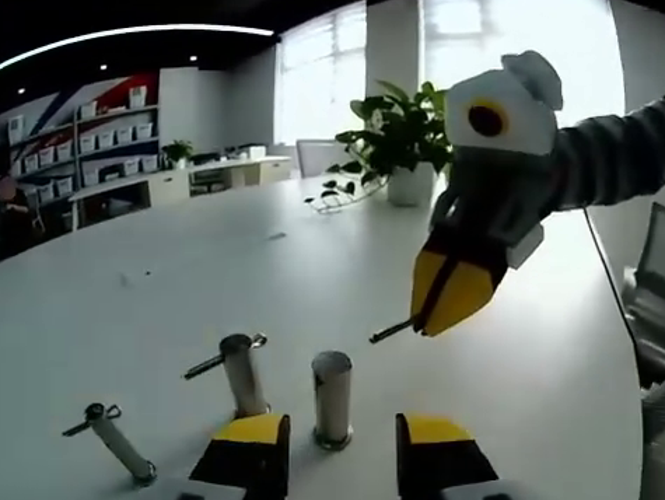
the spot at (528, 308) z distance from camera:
0.304 m
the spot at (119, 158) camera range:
3.789 m
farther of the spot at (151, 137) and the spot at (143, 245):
The spot at (151, 137)
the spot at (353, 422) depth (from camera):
0.171 m
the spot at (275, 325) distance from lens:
0.276 m
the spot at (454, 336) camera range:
0.259 m
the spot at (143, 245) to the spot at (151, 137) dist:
4.833 m
